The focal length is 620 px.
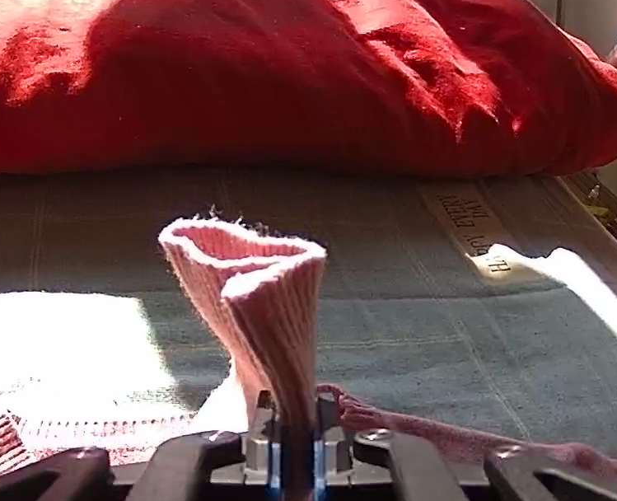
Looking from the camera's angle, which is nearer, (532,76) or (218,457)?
(218,457)

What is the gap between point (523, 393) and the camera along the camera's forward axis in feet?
1.403

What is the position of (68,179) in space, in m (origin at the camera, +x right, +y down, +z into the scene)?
(-0.209, -0.063, 0.505)

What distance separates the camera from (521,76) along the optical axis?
68.6cm

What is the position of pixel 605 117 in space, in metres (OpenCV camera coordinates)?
(0.376, -0.169, 0.700)

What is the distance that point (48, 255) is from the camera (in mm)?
430

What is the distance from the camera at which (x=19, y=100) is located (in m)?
0.442

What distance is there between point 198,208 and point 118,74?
13.2 centimetres

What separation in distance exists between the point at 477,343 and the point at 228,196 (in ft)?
0.808

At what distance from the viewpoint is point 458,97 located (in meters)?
0.628

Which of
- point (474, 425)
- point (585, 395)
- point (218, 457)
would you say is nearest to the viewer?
point (218, 457)

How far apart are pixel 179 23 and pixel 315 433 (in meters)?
0.496

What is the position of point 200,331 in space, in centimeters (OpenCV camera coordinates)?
(-7.2, 5.4, 40.1)

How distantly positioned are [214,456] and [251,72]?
0.465 meters

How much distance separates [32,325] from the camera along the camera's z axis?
373 mm

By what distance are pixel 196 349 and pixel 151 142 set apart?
0.663ft

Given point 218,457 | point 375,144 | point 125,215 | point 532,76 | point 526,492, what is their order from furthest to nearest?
1. point 532,76
2. point 375,144
3. point 125,215
4. point 218,457
5. point 526,492

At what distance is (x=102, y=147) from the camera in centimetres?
48.5

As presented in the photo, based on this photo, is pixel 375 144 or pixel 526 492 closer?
pixel 526 492

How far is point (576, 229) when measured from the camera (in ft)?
2.163

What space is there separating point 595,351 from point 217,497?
0.470 metres

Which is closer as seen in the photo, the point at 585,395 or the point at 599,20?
the point at 585,395

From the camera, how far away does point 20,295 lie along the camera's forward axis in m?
0.391
